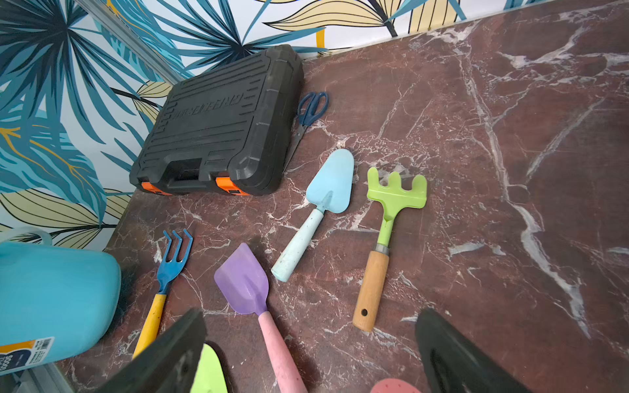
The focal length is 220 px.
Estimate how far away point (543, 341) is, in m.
0.193
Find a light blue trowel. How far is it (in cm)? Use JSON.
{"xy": [328, 190], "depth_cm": 33.3}
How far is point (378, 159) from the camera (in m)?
0.327
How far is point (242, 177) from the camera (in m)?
0.334
